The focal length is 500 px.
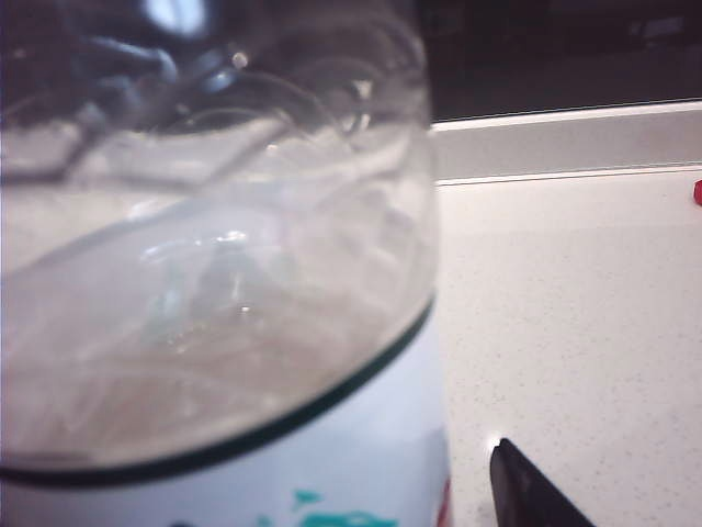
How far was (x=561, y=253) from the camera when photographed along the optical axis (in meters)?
0.335

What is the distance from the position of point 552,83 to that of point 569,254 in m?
0.210

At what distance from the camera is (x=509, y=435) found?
203 millimetres

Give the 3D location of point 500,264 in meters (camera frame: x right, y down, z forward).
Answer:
(0.096, 0.001, 0.333)

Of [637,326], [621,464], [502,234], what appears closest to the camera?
[621,464]

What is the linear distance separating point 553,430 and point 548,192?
0.932 feet

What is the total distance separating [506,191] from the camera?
1.491ft

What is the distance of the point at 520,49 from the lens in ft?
1.498

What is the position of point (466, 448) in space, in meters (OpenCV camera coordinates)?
(0.044, 0.074, 0.200)

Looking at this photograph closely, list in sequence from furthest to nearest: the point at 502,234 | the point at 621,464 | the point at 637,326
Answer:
the point at 502,234
the point at 637,326
the point at 621,464

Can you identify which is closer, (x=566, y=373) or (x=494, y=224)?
(x=566, y=373)

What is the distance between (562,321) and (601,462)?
9.4cm

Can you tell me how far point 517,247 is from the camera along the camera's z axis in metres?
0.351

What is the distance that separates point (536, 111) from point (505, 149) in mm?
50

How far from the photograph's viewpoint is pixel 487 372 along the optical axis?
238mm

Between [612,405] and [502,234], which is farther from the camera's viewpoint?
[502,234]

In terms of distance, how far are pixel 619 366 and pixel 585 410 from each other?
0.117ft

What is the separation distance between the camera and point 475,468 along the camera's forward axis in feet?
0.626

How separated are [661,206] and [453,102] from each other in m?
0.207

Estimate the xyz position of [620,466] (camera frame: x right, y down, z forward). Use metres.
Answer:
(0.097, 0.075, 0.184)

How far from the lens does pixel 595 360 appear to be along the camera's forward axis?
0.775 feet

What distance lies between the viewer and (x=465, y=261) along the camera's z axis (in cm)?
34.2

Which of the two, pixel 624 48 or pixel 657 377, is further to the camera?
pixel 624 48
